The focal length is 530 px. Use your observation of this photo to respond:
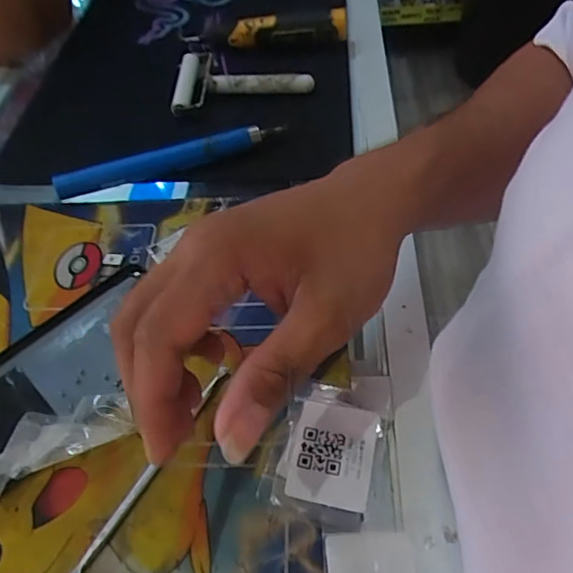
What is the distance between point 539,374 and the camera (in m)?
0.18

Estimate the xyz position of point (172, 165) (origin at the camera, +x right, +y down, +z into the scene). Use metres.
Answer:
(-0.087, -0.093, 0.408)

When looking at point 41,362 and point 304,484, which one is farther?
point 41,362

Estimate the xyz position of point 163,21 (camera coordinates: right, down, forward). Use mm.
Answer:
(-127, -274, 551)

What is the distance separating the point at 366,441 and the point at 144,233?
211 mm

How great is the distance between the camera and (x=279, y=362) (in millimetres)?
195

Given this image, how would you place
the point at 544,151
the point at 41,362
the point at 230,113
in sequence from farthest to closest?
the point at 230,113, the point at 41,362, the point at 544,151

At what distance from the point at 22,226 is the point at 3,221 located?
0.054 ft

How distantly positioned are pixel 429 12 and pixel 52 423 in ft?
8.21

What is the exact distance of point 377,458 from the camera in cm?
26.5

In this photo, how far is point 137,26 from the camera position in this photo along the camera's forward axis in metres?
0.58

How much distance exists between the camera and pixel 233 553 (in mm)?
246

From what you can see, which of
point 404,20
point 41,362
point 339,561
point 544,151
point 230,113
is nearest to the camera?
point 544,151

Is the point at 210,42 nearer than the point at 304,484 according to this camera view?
No

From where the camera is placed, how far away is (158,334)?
0.20m

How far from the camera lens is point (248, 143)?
1.366ft

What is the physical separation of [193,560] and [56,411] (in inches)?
4.40

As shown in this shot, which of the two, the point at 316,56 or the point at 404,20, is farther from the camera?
the point at 404,20

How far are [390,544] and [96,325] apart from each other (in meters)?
0.21

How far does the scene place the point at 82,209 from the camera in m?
0.40

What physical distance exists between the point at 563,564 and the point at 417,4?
2.59 metres

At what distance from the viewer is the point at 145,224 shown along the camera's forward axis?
38.1 centimetres

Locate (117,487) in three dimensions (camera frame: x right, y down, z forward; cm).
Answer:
(-8.5, 10.1, 26.7)
